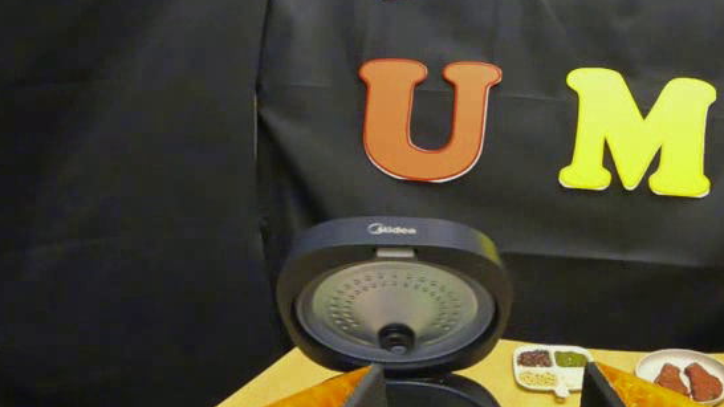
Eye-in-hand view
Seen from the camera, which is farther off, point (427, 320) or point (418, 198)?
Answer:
Point (418, 198).
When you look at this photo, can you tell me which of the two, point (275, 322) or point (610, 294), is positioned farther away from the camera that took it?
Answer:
Point (275, 322).
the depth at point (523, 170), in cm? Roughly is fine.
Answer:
82 centimetres.
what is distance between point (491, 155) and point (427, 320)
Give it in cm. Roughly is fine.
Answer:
53 centimetres.
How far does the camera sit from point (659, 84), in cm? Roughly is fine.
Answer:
66 centimetres.
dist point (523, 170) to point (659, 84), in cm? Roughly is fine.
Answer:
36 centimetres.
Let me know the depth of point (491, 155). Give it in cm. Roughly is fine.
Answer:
84 centimetres.
